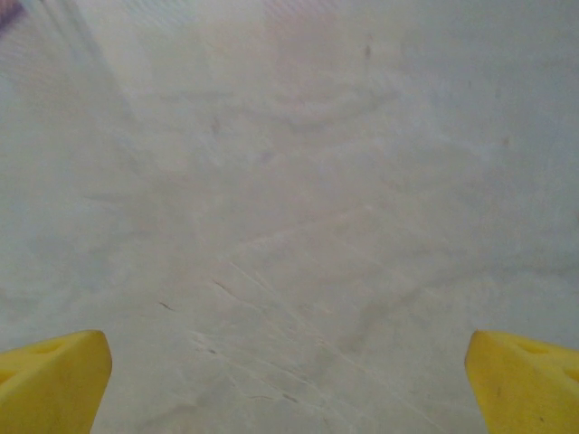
measured depth of the surface at (86, 29):
30.8 cm.
the surface at (167, 126) to the surface at (180, 60) dist:
7.6 cm.
which farther the surface at (37, 367) vs the surface at (533, 146):
The surface at (533, 146).
shallower of the surface at (167, 126) and the surface at (536, 192):
The surface at (536, 192).
depth reading for the surface at (180, 60):
25.6 cm.
the surface at (22, 136) depth value:
22.0 cm.
